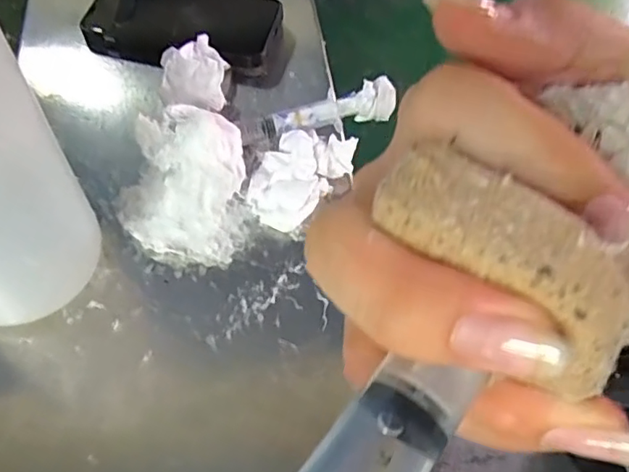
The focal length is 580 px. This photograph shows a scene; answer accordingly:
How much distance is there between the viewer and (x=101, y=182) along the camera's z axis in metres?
0.379

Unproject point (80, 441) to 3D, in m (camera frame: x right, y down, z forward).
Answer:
(-0.118, 0.104, 0.291)

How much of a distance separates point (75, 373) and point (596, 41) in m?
0.290

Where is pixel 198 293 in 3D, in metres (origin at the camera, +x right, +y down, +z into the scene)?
(-0.068, 0.034, 0.338)

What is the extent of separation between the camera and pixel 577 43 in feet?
0.384

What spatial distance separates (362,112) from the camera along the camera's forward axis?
0.388 metres

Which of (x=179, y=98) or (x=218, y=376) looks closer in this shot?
(x=218, y=376)

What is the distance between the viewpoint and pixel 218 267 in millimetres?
346

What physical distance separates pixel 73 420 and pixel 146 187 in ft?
0.478

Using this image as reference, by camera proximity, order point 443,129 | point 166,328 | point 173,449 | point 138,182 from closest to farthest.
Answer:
point 443,129, point 173,449, point 166,328, point 138,182

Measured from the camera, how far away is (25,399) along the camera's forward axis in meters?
0.303

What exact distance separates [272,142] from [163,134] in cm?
7.2

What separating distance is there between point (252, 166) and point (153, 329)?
0.411ft

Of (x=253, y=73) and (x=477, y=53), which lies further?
(x=253, y=73)

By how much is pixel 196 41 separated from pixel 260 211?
0.443 ft

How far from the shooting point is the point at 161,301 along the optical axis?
33.3 cm

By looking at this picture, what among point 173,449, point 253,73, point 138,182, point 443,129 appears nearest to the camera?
point 443,129

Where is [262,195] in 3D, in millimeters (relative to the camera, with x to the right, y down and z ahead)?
(-33, -26, 363)

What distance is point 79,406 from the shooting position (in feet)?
0.985

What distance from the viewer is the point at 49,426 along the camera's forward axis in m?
0.294

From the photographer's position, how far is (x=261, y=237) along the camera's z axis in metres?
0.360

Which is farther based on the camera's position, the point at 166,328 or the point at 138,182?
the point at 138,182

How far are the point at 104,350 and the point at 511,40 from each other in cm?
27.5
